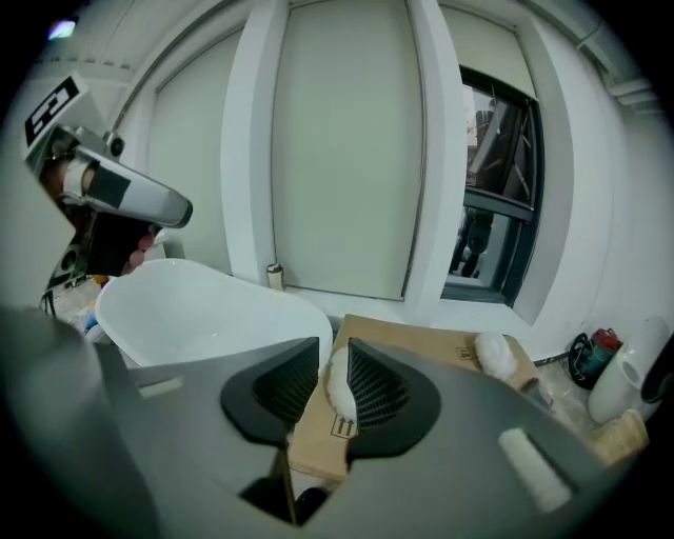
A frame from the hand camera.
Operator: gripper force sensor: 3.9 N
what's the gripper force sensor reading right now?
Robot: the gripper force sensor reads 3.9 N.
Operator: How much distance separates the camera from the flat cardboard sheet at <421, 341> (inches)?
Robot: Roughly 18.8 inches.
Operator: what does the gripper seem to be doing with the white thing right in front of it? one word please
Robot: grasping
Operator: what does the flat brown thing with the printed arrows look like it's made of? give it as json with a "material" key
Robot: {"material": "cardboard"}
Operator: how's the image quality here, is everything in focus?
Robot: it's a bit soft, with blurry parts close to the camera and dark rounded corners from the wide lens.
